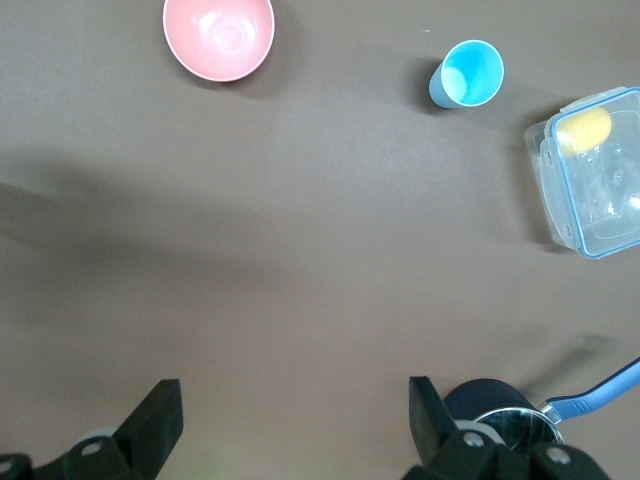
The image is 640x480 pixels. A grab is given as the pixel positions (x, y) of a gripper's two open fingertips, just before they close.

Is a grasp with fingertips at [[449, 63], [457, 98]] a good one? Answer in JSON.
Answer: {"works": false, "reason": "too_narrow"}

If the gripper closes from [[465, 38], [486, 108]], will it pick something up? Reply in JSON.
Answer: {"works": true}

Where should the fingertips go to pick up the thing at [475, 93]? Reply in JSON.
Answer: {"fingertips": [[450, 44], [480, 109]]}

